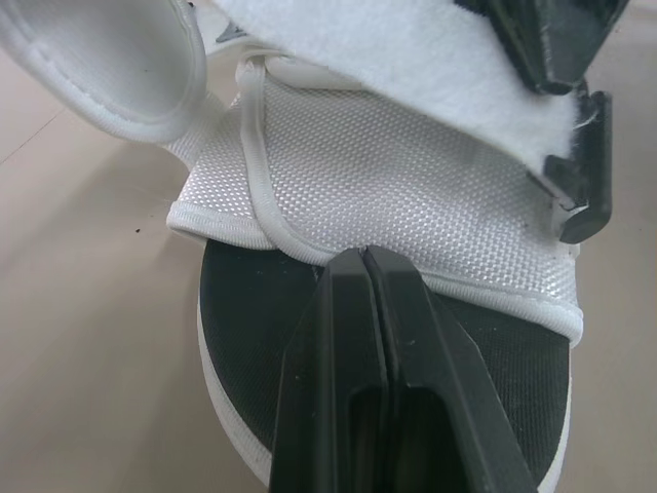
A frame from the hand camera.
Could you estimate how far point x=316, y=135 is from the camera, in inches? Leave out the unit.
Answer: 4.5
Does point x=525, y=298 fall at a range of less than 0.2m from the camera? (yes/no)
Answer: yes
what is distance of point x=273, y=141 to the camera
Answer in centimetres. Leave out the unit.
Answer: 11.6
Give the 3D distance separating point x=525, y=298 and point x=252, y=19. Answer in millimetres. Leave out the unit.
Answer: 80
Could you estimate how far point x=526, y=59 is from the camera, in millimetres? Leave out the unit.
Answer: 70
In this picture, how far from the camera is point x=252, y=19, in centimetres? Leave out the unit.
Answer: 6.6
